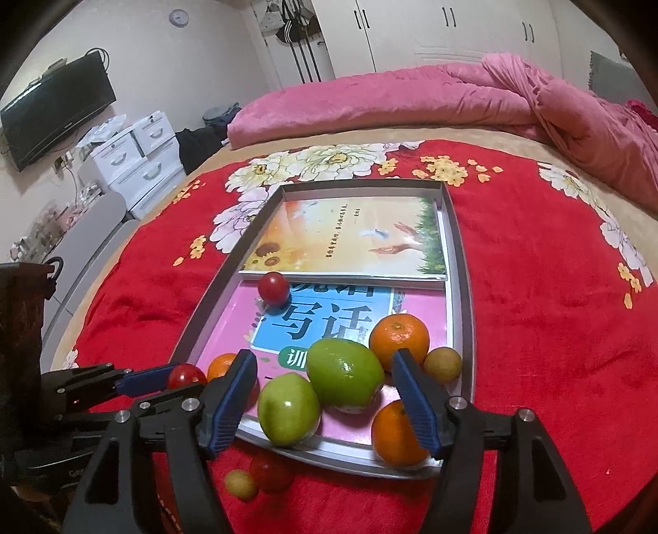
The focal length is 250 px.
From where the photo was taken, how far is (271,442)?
134mm

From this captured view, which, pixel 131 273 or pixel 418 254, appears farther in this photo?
pixel 131 273

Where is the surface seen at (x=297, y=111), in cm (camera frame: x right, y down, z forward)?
(-8.3, -50.2, 58.7)

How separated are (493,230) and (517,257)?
4.5 cm

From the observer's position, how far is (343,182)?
1.027ft

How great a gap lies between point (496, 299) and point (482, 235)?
0.278ft

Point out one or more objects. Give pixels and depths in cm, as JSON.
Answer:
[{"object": "small yellow fruit", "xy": [242, 484], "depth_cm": 12.7}, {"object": "corner orange", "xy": [397, 431], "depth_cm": 11.2}]

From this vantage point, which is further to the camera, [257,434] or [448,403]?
[257,434]

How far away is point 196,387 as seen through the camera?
14.0 cm

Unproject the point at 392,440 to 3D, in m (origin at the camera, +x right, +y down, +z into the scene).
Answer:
(0.034, 0.080, 0.111)

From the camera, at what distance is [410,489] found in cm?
11.5

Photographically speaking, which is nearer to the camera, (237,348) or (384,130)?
(237,348)

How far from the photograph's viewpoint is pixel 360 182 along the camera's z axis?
1.002ft

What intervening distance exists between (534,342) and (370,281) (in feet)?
0.50

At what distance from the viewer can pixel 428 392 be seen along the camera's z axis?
0.08m

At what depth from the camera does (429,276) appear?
201 millimetres

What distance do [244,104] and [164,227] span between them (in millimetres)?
2616

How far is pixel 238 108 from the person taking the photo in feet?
5.71
